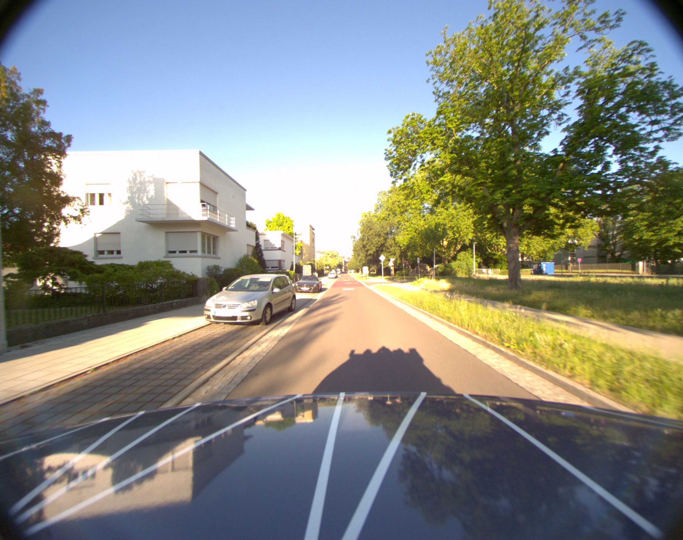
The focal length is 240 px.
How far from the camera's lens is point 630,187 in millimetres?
10221

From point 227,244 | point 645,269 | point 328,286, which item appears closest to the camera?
point 227,244

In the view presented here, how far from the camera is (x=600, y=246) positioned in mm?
52187

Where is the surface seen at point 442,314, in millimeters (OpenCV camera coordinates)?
(3327, 1376, 7980)

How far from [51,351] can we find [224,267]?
1466cm

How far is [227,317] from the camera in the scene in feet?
20.6

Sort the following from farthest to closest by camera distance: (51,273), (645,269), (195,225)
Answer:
(645,269) → (195,225) → (51,273)

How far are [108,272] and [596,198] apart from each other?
22224 millimetres

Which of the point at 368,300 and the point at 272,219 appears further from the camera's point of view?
the point at 272,219

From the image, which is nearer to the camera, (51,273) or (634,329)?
(634,329)

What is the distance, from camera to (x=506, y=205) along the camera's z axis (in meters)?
11.1

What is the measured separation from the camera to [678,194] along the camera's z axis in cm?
912

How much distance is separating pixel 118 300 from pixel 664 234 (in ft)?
136

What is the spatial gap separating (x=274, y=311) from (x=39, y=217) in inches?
415

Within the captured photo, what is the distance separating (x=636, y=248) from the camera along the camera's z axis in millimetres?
26465

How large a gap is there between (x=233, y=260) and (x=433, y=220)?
2630 centimetres

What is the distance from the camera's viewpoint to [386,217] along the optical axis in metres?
38.1

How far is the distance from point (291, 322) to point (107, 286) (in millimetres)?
6908

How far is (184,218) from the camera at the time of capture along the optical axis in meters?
15.8

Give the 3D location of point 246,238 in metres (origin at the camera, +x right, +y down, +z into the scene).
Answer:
(-9.41, -3.30, 23.35)

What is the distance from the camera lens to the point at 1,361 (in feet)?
14.3

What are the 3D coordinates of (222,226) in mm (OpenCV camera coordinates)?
(-8474, -3221, 16891)

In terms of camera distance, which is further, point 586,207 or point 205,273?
point 205,273
